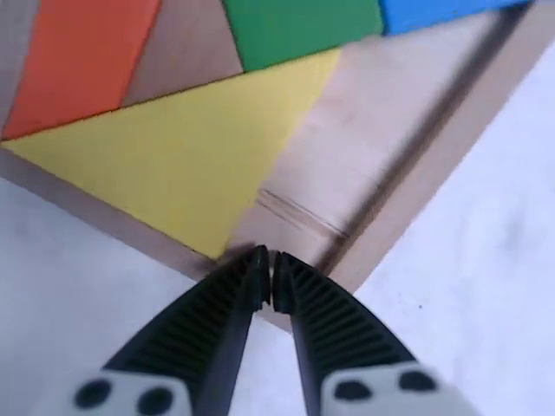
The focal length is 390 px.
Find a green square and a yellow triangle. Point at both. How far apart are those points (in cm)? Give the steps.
Green square: at (274, 30), depth ≈ 11.2 cm
Yellow triangle: at (182, 160), depth ≈ 12.6 cm
Gap across the image ≈ 4.7 cm
Depth gap = 12.6 - 11.2 = 1.4 cm
Total distance = √(gap across the image² + depth gap²) = √(4.7² + 1.4²) = 4.9 cm
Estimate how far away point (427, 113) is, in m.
0.12
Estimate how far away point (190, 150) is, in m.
0.12
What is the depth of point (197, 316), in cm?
9.7
